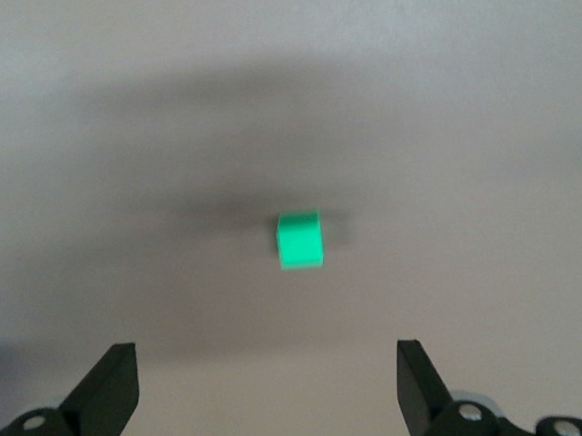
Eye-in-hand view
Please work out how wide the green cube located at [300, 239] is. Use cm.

Something like 4.0 centimeters.

